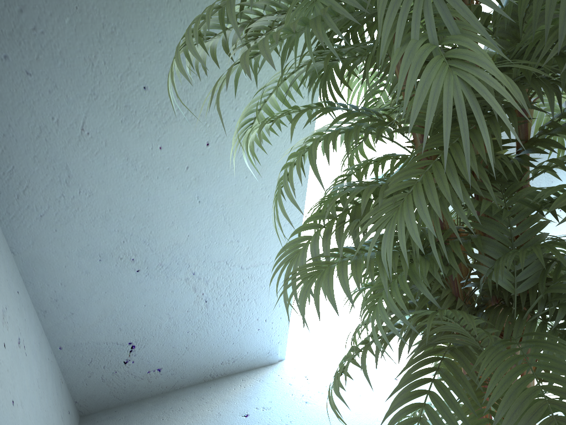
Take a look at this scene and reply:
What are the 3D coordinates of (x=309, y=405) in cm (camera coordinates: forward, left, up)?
(228, -12, -90)

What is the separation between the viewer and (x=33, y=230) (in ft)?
5.57

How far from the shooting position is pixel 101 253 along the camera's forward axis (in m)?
1.86

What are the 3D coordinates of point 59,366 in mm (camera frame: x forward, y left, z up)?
(2200, 1003, -688)

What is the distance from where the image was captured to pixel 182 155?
1708 millimetres

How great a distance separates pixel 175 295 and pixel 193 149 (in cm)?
76

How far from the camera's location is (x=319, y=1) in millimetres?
730

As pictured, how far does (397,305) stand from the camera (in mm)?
1022

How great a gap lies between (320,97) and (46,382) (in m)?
1.60

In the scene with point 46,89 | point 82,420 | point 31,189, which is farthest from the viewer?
point 82,420

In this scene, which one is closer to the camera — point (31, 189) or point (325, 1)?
point (325, 1)

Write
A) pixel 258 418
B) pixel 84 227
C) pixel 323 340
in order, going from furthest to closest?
pixel 323 340, pixel 258 418, pixel 84 227

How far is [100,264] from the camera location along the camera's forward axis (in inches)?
74.8

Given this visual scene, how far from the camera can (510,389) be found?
2.12 feet

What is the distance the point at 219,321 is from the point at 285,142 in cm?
103

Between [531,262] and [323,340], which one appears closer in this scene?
[531,262]

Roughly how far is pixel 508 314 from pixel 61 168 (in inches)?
53.7

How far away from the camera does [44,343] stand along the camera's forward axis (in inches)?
78.5

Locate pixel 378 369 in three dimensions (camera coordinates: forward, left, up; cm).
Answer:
(253, -49, -81)

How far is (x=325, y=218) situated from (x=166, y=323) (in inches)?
65.9

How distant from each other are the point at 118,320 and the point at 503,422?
1831 millimetres

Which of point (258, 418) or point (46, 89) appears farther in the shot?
point (258, 418)

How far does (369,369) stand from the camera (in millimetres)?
2556
